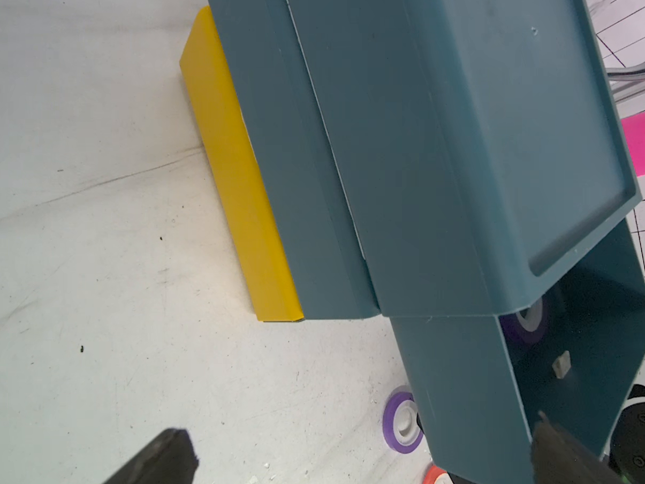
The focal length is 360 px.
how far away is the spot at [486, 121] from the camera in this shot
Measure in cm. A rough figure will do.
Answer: Around 12 centimeters
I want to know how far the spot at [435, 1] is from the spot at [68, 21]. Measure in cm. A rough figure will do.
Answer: Around 26 centimeters
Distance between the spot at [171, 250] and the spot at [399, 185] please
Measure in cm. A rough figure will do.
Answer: Around 19 centimeters
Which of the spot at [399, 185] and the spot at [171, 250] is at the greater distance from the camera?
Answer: The spot at [171, 250]
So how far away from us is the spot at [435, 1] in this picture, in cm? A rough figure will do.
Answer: Around 12 centimeters
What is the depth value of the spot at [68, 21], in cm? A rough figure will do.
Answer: Around 26 centimeters
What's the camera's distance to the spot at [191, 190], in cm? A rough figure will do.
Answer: Around 29 centimeters
